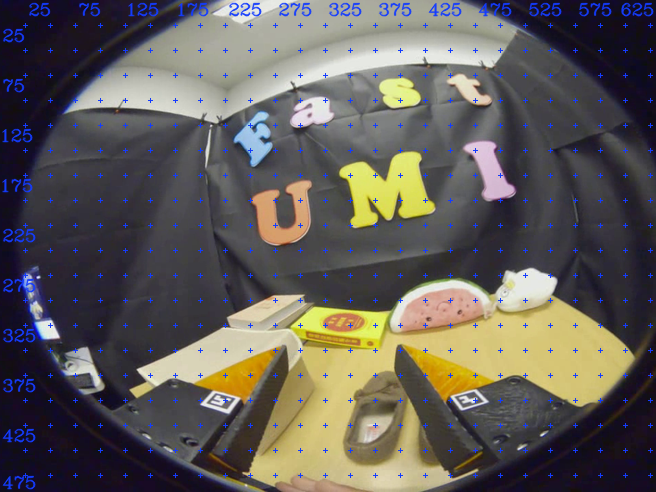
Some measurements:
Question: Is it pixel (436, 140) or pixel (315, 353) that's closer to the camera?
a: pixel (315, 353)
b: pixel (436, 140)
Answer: a

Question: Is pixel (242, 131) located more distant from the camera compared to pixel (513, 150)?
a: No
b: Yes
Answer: b

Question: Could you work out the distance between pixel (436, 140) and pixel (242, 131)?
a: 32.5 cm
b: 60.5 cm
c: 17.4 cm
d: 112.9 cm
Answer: d

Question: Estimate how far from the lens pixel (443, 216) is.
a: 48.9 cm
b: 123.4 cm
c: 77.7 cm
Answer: c

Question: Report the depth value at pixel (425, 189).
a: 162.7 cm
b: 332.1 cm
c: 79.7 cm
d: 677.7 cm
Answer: c

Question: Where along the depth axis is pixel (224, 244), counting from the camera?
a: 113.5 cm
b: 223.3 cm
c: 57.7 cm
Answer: a

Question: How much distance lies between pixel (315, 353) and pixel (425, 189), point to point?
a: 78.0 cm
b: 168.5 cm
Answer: a

